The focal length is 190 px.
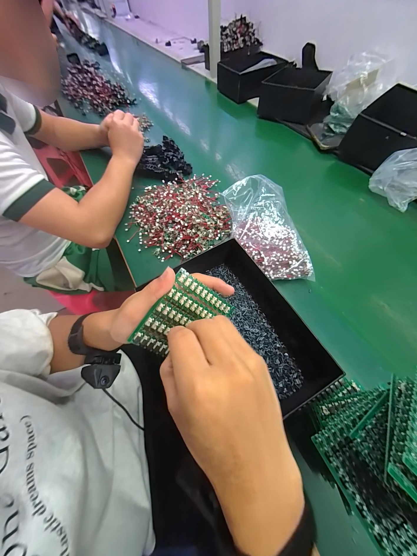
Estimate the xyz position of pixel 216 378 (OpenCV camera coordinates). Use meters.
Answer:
(0.005, 0.057, 0.106)

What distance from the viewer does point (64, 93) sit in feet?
2.94

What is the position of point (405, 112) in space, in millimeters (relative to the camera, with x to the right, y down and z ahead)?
(565, -472, 538)

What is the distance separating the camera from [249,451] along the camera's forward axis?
0.11 m

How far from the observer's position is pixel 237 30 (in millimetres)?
884

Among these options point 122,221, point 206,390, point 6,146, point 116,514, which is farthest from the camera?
point 122,221

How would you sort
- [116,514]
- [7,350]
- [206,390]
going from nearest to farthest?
[206,390] → [7,350] → [116,514]

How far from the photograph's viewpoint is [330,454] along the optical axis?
169 millimetres

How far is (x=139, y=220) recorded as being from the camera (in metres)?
0.47

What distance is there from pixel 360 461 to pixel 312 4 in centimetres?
144.1

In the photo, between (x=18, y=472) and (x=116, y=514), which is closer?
(x=18, y=472)

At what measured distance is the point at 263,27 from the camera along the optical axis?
92.4 cm

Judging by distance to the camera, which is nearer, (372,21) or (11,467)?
(11,467)

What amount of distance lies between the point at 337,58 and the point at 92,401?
1581 millimetres

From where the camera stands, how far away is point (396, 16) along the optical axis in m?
0.66

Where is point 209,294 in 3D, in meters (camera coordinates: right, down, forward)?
(0.001, 0.018, 0.204)

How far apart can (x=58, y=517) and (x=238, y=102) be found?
1197 millimetres

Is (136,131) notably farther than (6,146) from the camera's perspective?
Yes

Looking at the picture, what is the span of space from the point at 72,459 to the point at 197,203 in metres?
0.47

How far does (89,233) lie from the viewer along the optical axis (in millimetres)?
412

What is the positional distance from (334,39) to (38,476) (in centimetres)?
156.6

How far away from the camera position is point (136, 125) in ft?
1.61

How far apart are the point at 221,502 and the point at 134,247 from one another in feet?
1.41
